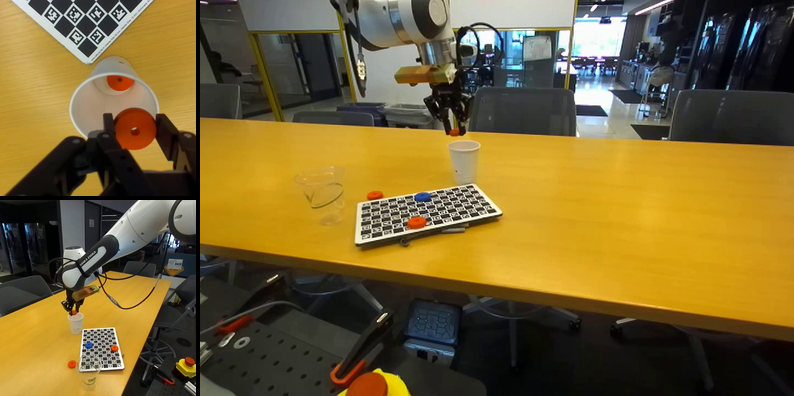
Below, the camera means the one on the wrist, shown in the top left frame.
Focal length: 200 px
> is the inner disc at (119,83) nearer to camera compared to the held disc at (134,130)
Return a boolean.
false
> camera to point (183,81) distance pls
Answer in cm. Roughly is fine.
30
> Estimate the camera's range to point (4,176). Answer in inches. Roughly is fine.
17
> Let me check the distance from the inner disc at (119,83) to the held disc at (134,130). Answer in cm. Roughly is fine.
13
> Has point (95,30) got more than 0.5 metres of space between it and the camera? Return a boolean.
false
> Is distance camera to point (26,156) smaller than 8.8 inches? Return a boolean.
false
